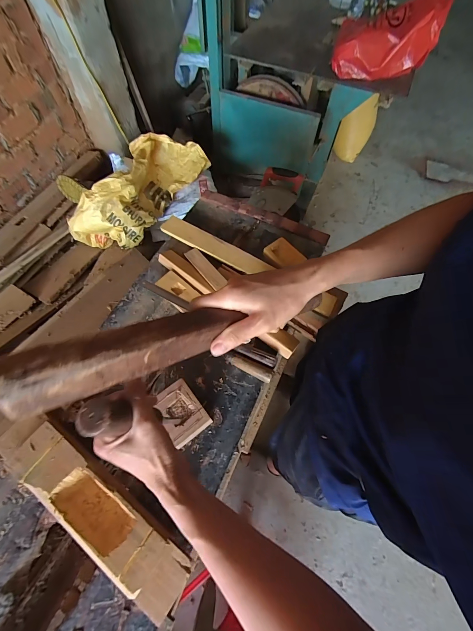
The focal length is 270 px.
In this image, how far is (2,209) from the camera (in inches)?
46.62

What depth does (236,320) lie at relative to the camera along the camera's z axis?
29.2 centimetres

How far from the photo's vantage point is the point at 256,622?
0.208 meters

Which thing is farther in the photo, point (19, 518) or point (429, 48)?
point (429, 48)

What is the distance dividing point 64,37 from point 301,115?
1003mm

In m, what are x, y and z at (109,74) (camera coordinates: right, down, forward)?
(-0.543, -1.027, 1.171)

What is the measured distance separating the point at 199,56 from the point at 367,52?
115.8 cm

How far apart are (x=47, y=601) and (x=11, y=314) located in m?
0.924

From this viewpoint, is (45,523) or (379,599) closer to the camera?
(45,523)

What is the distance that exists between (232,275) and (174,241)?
0.649 ft

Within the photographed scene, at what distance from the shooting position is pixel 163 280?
2.184 feet

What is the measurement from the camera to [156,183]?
1290 mm

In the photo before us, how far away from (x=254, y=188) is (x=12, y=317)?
4.339ft

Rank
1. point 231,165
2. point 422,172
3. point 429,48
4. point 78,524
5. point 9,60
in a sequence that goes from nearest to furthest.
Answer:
point 78,524, point 429,48, point 9,60, point 231,165, point 422,172

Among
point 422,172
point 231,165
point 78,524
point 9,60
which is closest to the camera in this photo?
point 78,524

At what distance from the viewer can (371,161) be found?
1872 mm

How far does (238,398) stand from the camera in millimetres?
571

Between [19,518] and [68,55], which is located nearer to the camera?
[19,518]

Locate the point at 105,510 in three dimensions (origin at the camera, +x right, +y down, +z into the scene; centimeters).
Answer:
(-22.5, 33.3, 47.1)

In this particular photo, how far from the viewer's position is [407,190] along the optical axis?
1769 mm

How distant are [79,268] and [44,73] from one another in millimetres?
803

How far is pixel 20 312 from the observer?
1.090m

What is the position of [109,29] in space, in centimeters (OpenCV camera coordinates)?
(-50.6, -113.8, 109.5)
